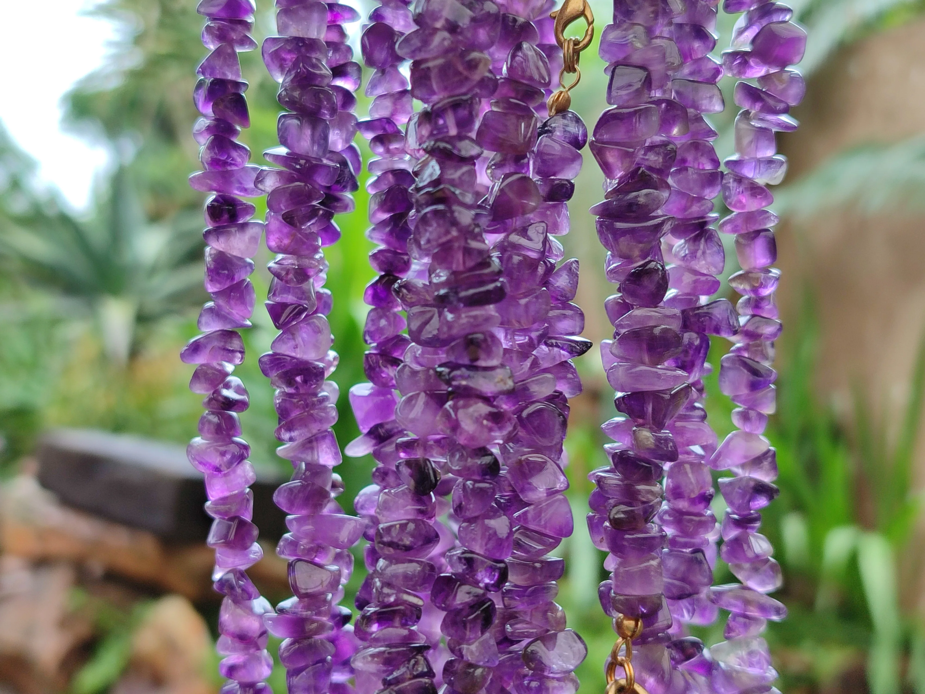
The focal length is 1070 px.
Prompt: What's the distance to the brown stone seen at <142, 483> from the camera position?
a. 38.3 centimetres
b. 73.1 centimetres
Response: b. 73.1 centimetres

